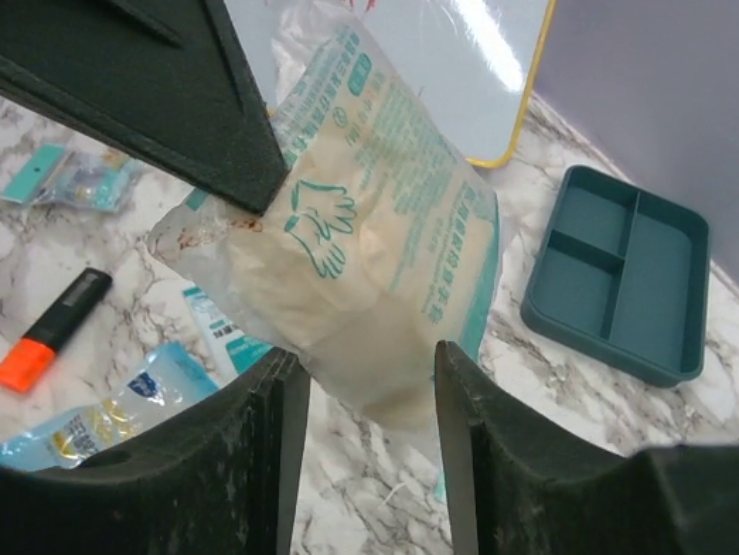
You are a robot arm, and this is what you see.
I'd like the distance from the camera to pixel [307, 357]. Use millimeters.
Around 131 mm
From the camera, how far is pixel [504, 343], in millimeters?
Around 465 mm
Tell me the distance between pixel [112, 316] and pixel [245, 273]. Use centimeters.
Around 36.2 cm
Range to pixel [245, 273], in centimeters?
Around 11.6 cm
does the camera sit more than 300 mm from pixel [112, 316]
Yes
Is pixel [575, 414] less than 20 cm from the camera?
No
